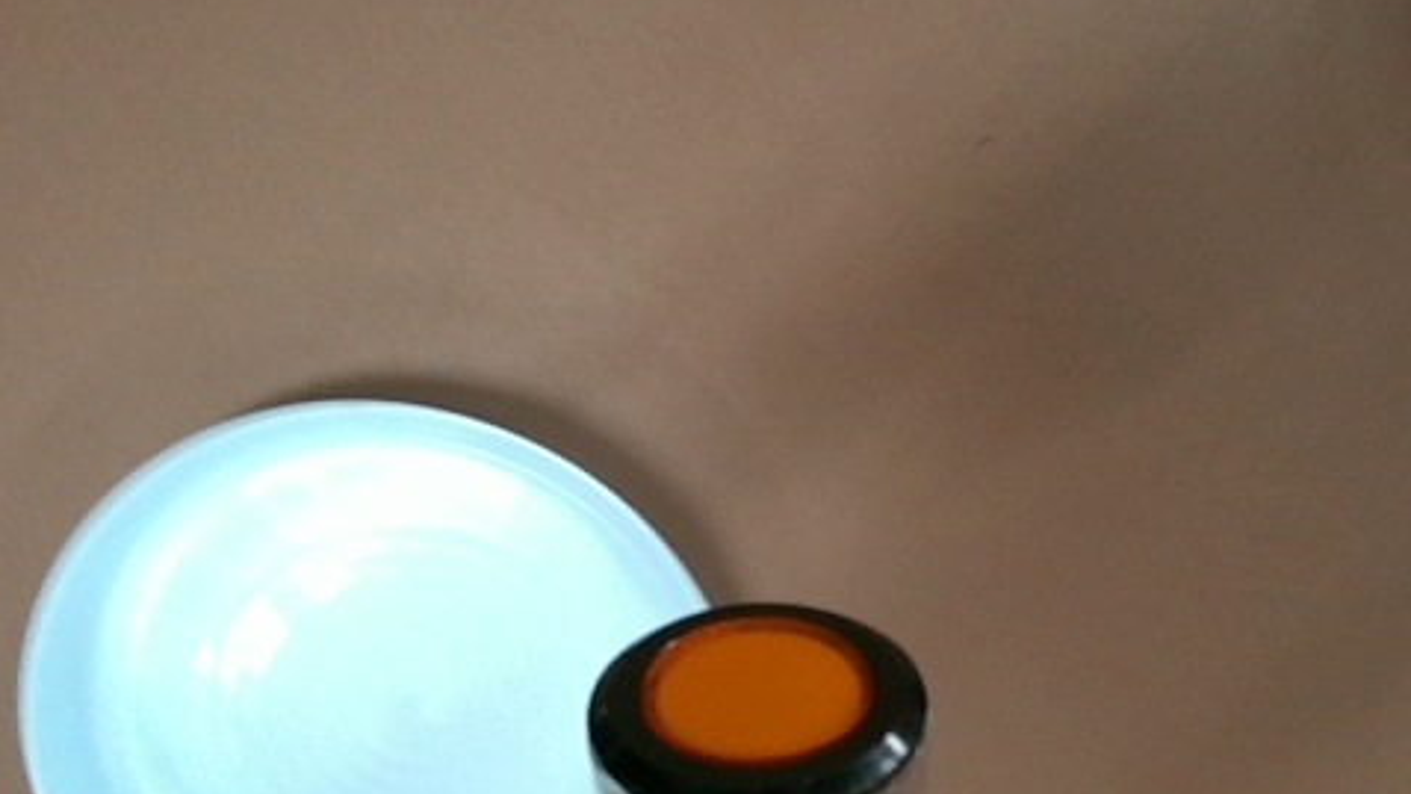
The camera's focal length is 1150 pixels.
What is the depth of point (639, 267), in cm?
29.6
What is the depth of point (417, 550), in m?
0.301
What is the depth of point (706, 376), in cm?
30.4
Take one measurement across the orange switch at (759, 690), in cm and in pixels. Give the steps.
True size ≈ 2.6 cm
Opposite edges: (642, 690), (875, 690)
Size in pixels = 875 - 642 = 233 px
